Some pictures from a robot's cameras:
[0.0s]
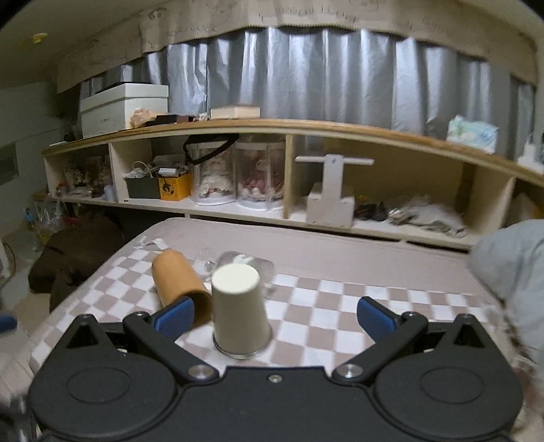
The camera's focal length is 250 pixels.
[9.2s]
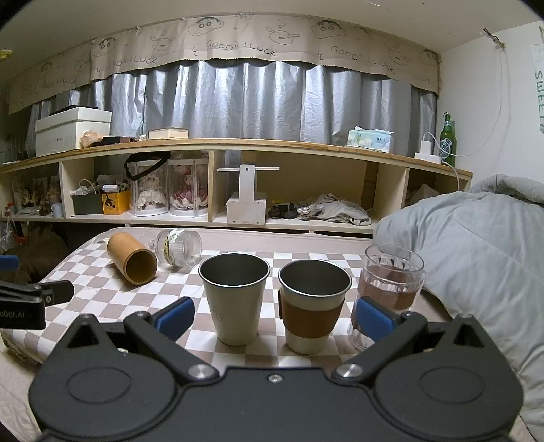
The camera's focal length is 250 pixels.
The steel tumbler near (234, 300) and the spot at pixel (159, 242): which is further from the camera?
the spot at pixel (159, 242)
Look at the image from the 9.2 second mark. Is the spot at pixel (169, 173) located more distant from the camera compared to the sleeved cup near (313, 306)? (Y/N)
Y
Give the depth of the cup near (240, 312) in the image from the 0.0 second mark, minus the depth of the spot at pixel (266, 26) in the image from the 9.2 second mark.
-22.6 inches
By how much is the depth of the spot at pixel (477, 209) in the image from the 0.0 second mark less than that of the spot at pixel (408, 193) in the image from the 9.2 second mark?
11.5 inches
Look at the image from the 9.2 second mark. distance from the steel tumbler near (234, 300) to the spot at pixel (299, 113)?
approx. 38.8 inches
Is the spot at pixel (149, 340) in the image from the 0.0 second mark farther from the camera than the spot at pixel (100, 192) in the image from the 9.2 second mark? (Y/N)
N
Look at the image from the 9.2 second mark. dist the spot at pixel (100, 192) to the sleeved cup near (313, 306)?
approx. 39.6 inches
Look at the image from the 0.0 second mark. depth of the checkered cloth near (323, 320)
approx. 13.9 inches
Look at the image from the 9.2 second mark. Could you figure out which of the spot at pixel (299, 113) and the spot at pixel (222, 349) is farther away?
the spot at pixel (299, 113)
